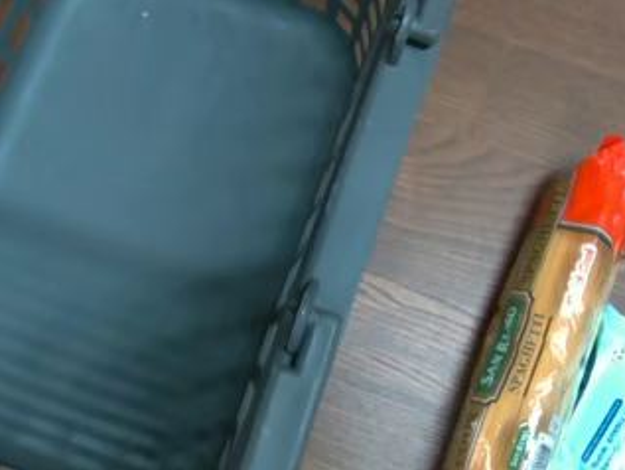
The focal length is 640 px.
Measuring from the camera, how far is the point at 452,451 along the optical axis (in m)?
0.41

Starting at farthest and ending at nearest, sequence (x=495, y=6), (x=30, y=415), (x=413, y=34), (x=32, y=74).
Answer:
(x=495, y=6), (x=32, y=74), (x=30, y=415), (x=413, y=34)

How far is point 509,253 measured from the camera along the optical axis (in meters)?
0.47

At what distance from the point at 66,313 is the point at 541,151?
0.36 metres

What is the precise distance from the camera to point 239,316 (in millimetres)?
429

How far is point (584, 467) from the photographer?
416 millimetres

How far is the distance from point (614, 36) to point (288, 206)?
0.974ft

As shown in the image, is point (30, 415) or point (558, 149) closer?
point (30, 415)

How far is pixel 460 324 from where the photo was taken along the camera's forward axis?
0.46 m

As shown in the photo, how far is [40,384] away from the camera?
418 mm

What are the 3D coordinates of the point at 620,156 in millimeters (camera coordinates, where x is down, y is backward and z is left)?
(-51, -420, -202)

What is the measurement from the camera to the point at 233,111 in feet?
1.51

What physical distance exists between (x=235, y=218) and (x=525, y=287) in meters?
0.20

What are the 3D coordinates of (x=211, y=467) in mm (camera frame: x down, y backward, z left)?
(150, -407, 65)

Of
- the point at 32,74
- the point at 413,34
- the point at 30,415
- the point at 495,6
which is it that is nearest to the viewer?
the point at 413,34

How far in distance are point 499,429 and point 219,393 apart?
0.590ft

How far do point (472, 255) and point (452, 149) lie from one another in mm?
83

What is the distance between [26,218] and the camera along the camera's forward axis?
0.44m

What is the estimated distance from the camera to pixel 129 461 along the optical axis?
1.340 ft

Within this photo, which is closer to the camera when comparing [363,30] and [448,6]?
[448,6]

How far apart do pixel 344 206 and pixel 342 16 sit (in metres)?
0.29

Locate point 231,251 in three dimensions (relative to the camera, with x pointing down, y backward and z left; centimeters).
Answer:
(1.2, -43.9, 5.5)

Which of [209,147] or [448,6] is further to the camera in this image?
[209,147]
